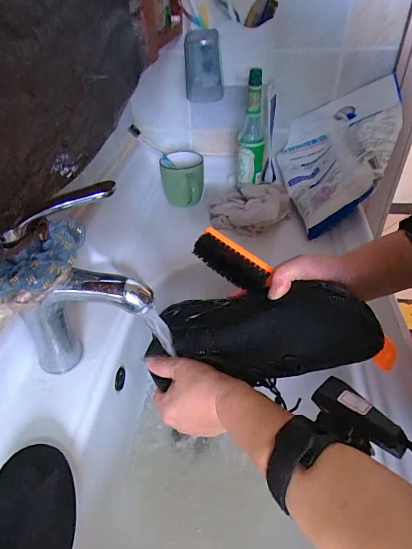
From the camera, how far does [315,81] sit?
0.70 meters

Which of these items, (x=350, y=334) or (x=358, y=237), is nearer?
(x=350, y=334)

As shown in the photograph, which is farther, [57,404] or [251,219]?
[251,219]

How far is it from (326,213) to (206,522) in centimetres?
48.6

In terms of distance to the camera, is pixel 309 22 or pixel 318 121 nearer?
pixel 309 22

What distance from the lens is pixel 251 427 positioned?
0.29 metres

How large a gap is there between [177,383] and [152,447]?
0.18 m

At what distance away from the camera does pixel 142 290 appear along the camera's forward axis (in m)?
0.34

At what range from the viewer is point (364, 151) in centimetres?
61.6

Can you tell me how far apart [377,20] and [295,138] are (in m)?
0.24

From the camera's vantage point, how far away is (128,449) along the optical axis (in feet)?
1.56

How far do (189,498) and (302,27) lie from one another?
0.76m

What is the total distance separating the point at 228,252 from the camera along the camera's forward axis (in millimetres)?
376

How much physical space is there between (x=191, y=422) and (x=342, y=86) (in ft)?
2.25

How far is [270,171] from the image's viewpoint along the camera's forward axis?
0.75 meters

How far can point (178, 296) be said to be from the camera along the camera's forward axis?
0.58 meters

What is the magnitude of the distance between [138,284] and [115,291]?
0.02 meters

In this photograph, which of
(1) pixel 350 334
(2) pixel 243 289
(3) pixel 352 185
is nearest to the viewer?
(1) pixel 350 334

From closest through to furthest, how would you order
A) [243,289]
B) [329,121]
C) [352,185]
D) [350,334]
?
[350,334]
[243,289]
[352,185]
[329,121]

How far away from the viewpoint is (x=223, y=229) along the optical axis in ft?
2.17

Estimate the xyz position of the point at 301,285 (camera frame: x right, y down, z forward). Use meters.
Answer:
(0.091, 0.011, 0.343)

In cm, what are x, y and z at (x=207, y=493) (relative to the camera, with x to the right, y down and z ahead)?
(0.2, 26.9, 43.9)

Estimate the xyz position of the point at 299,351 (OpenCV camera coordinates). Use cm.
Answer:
(8.8, 7.2, 33.7)
